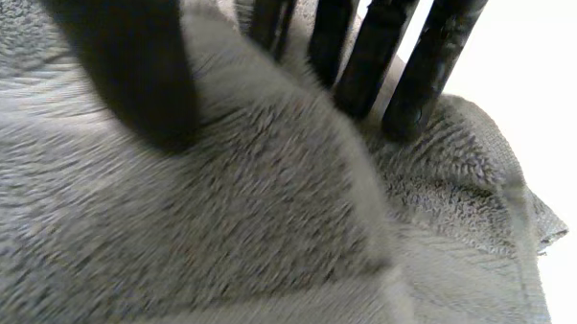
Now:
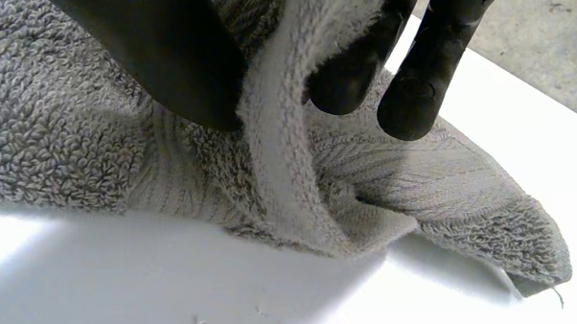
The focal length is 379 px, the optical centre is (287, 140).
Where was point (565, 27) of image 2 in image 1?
out of view
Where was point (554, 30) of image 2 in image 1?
out of view
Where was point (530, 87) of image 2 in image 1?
out of view
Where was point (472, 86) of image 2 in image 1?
out of view
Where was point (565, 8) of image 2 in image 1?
out of view
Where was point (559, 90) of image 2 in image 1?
out of view
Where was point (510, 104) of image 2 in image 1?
out of view
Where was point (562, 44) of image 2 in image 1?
out of view
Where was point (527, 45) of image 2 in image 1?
out of view
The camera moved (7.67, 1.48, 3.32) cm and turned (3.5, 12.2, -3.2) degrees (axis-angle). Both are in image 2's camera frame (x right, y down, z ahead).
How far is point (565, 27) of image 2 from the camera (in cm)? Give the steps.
Same point in image 1: out of view, so can't triangulate
Depth ≈ 54.0 cm
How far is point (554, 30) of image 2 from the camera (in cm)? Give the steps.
Same point in image 1: out of view, so can't triangulate
Depth ≈ 54.7 cm
